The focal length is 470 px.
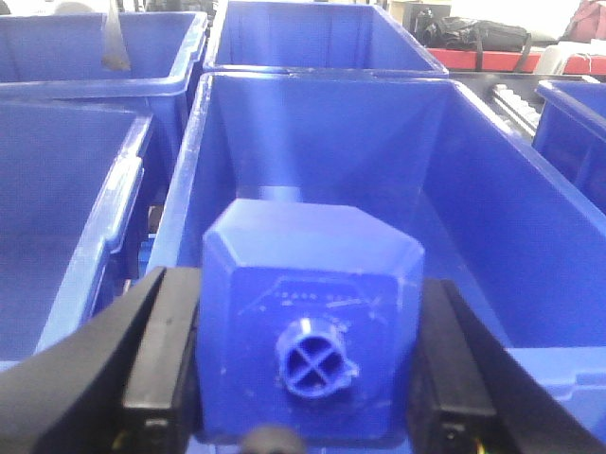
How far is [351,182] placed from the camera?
2.290ft

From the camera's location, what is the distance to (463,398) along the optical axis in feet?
0.254

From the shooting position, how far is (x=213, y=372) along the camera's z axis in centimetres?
8.8

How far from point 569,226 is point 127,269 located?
0.368 m

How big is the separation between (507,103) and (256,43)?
544 mm

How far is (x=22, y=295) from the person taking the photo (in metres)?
0.499

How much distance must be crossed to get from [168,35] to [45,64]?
0.212m

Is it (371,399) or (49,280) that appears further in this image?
(49,280)

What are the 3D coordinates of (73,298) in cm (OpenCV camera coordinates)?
(-13.0, 5.4, 27.9)

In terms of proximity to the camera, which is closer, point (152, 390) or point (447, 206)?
point (152, 390)

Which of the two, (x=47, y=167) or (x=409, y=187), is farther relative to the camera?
(x=409, y=187)

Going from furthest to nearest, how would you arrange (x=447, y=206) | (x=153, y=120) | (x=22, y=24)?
(x=22, y=24), (x=447, y=206), (x=153, y=120)

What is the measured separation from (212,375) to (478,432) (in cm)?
4.7

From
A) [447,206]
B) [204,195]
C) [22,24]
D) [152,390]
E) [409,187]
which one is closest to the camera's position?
[152,390]

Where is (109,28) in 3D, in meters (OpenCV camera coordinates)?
(-0.263, -0.257, 0.678)

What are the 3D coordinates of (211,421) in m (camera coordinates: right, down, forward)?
(-0.015, 0.041, 0.090)

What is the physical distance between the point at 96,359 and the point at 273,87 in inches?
22.71

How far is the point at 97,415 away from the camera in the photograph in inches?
2.78

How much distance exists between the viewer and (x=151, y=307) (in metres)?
0.102

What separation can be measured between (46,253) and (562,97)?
665 millimetres

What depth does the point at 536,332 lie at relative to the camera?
1.428 ft

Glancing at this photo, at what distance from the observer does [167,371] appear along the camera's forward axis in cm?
8.4

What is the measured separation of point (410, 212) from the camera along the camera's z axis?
662 mm
